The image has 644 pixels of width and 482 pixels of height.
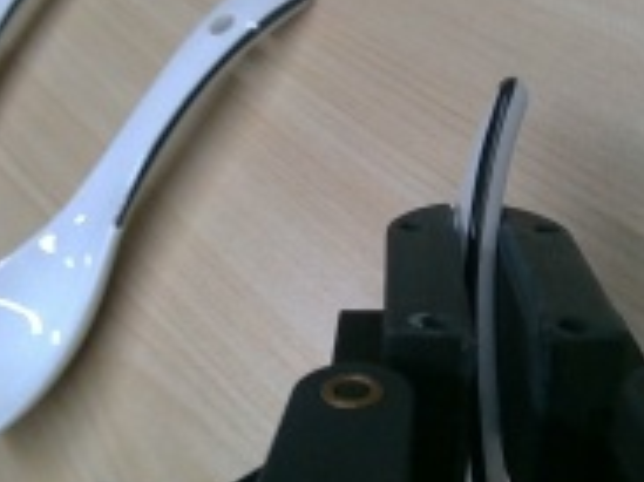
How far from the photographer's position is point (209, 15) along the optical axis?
0.174 m

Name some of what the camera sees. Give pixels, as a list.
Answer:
- handle (497,167)

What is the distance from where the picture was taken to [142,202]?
0.186 m

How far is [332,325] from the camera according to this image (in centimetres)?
14.5

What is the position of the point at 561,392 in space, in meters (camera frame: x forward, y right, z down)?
(0.071, 0.023, 0.014)

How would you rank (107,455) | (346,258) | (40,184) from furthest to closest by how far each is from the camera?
(40,184) → (107,455) → (346,258)

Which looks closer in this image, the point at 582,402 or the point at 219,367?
the point at 582,402

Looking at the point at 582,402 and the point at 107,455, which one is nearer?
the point at 582,402

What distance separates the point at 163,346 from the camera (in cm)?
16.9

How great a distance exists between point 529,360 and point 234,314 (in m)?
0.094

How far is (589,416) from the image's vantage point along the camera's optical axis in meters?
0.071

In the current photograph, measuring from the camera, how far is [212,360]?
0.159 meters

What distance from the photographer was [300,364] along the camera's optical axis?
147mm

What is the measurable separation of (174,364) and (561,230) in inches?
3.89

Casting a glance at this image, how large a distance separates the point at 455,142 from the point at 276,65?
5.3 centimetres

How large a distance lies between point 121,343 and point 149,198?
34 mm

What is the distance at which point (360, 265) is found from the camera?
0.477ft

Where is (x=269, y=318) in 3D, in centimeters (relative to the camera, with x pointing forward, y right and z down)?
(15.4, -1.0, 1.5)
